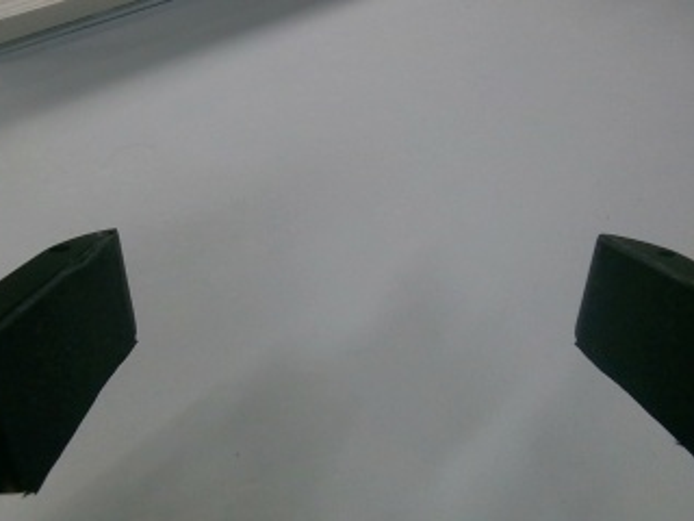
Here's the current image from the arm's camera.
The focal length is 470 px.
### Would the surface at [313, 409] be farther from the viewpoint than the surface at [293, 57]?
no

### How much distance separates the camera from the surface at [142, 311]?
14.3 centimetres

### how far away is the surface at [44, 189] from the camera in this shot
16.2 centimetres

### In three-dimensional space, how far apart are the surface at [44, 189] and the surface at [621, 456]?
20.7 centimetres

